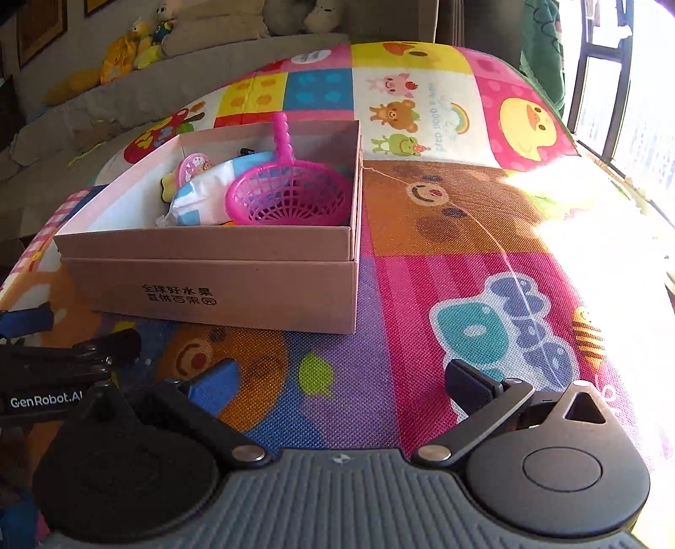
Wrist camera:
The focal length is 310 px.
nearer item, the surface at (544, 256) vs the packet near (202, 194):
The packet near (202, 194)
